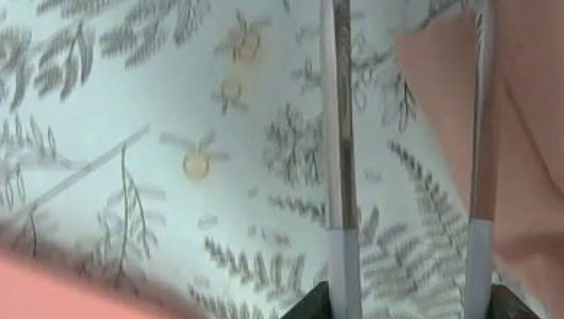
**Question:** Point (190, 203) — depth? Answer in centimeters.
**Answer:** I'd estimate 21.5 centimeters.

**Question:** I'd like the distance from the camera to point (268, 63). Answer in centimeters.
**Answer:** It's about 19.4 centimeters away.

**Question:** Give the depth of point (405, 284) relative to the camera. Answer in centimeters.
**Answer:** It's roughly 19.9 centimeters from the lens.

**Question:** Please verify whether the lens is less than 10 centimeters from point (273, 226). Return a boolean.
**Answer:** false

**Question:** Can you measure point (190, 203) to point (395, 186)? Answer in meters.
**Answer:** 0.068 meters

